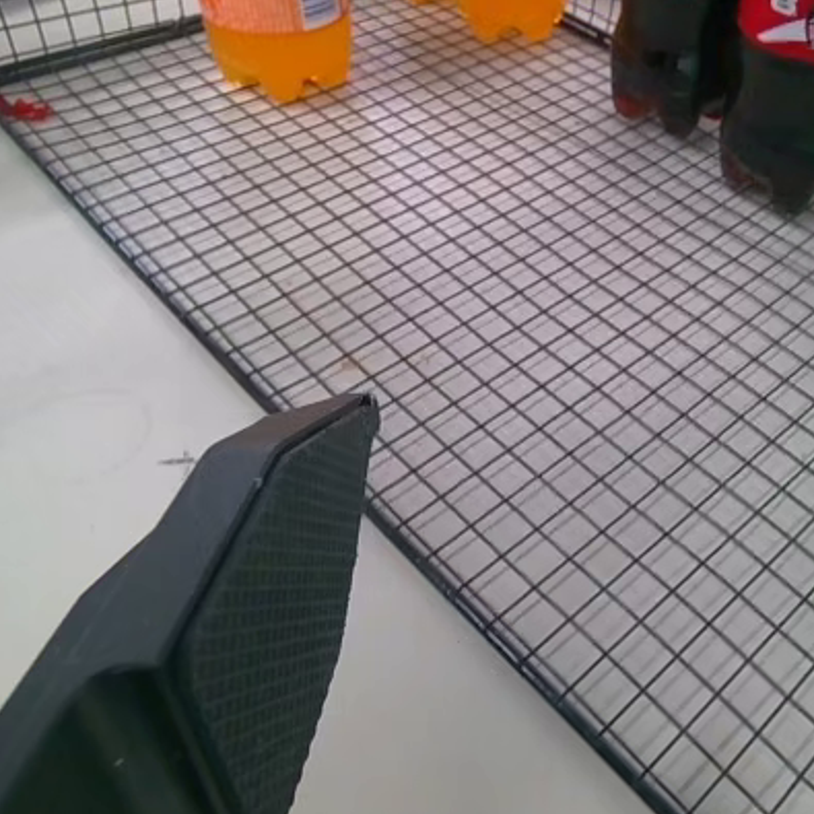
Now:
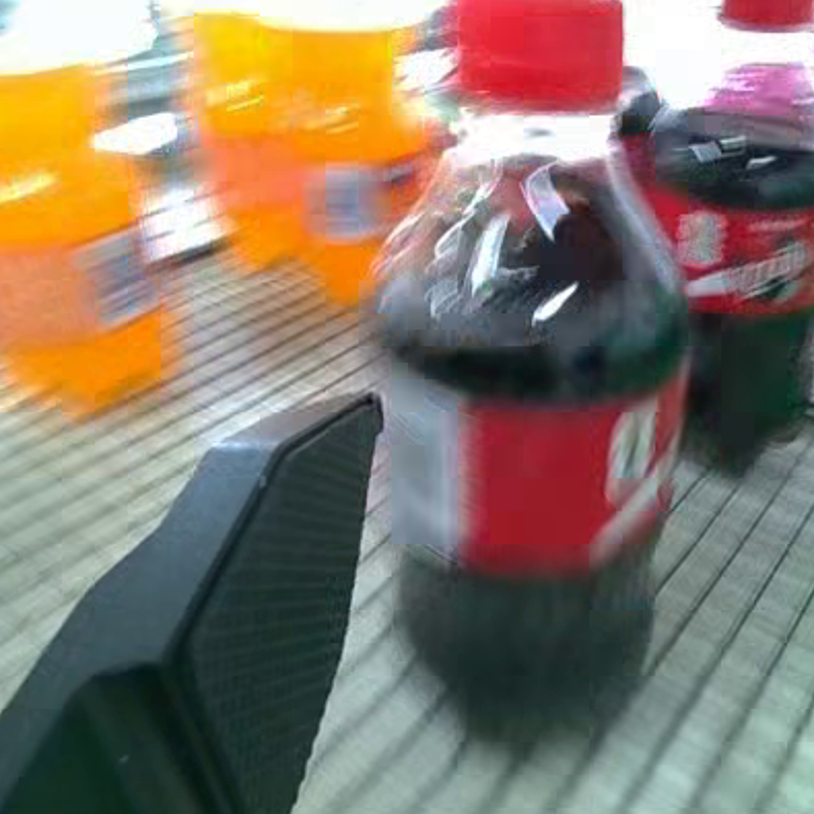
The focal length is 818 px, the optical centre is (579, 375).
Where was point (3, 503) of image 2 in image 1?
[224, 158]
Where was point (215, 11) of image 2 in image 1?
out of view
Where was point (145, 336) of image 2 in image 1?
[327, 41]
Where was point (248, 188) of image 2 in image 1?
out of view
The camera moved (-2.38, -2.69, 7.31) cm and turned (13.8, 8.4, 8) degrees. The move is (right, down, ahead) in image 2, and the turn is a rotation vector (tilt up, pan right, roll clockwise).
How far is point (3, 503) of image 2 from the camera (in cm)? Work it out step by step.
Same point in image 1: (224, 158)
Lens distortion: too large to triangulate
Estimated depth ≈ 26.0 cm
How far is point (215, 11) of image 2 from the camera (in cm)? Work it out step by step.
Same point in image 1: out of view, so can't triangulate
Estimated depth ≈ 32.6 cm
